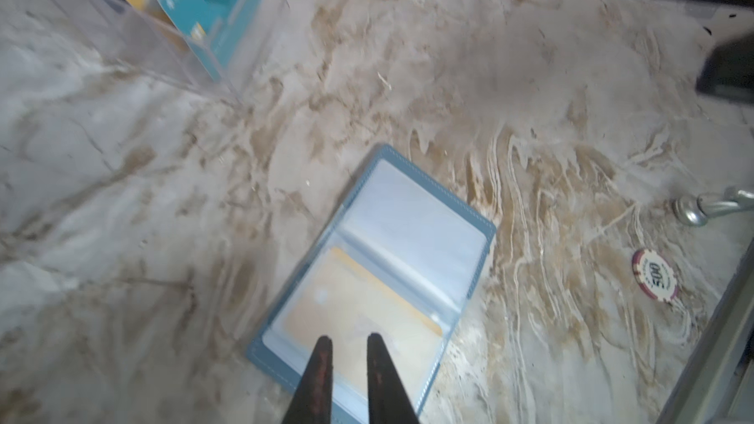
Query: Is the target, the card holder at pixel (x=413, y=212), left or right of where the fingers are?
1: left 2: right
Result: 2
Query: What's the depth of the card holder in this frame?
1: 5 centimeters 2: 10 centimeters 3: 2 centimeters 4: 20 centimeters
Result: 4
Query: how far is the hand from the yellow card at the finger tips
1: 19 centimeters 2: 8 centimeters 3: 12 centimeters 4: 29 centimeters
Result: 2
